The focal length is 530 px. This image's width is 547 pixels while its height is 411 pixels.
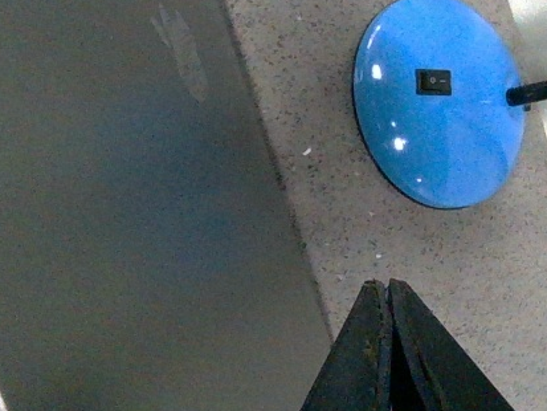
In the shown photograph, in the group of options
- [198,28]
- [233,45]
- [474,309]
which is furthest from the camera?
[474,309]

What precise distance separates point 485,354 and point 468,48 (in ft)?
0.646

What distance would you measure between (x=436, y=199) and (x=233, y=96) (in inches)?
5.53

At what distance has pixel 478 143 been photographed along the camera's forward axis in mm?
315

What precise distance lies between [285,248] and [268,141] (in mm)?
57

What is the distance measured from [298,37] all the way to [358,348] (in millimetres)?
240

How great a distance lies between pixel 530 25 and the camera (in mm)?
374

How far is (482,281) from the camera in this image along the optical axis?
0.339 meters

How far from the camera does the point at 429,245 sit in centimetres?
32.0

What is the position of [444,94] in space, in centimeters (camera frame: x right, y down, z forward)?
(9.6, -6.2, 28.7)

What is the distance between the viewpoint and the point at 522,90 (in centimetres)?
31.0

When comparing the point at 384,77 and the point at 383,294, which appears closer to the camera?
the point at 383,294

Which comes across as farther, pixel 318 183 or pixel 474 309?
pixel 474 309

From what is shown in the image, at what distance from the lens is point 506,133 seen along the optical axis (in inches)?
12.84

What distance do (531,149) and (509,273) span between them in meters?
0.095

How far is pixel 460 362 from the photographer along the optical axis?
0.074 metres

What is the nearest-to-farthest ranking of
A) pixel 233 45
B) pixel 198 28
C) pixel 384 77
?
1. pixel 198 28
2. pixel 233 45
3. pixel 384 77

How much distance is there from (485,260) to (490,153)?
0.239 ft

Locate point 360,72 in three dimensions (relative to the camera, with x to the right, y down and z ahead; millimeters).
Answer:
(50, -77, 297)

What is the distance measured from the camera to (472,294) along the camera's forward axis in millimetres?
333

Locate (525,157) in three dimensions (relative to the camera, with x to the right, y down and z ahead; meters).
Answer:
(0.184, -0.035, 0.367)

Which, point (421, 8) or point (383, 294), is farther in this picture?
point (421, 8)

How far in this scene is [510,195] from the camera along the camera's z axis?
357 mm
